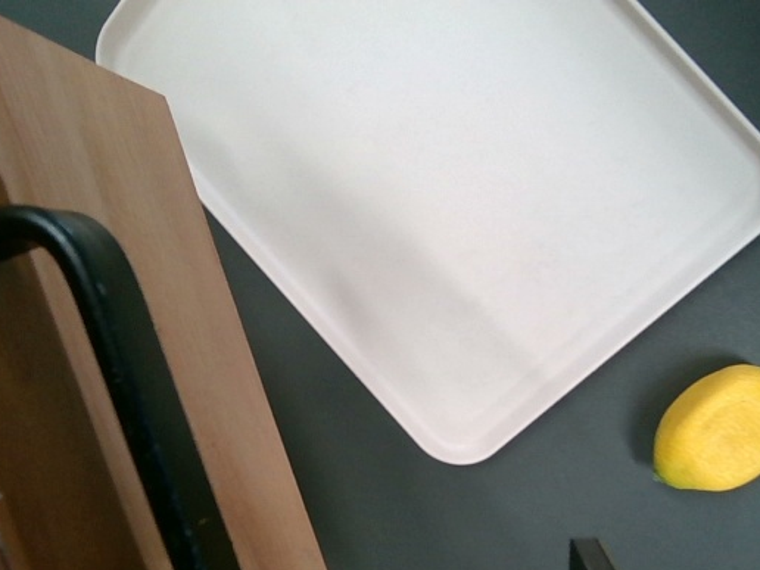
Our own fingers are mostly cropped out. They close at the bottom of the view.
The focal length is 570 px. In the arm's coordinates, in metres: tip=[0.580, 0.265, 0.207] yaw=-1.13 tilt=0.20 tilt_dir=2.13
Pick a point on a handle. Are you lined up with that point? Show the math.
Handle: pixel (115, 382)
Going straight down, the gripper lands at: (487, 383)
Error right in the picture ≈ -0.039 m
Error up in the picture ≈ 0.056 m
Picture right, in the arm's axes = (cos(yaw), sin(yaw)) = (cos(-1.13), sin(-1.13)) = (0.427, -0.904)
Picture up, in the arm's axes = (-sin(yaw), cos(yaw)) = (0.904, 0.427)
Move = error right × picture right + error up × picture up = -0.039 × (0.427, -0.904) + 0.056 × (0.904, 0.427) = (0.034, 0.059) m
New position = tip + move = (0.580, 0.265) + (0.034, 0.059) = (0.614, 0.324) m
Distance to move = √(0.034² + 0.059²) = 0.068 m
Lined up (within 0.02 m)? 0.068 ≥ 0.02, so no
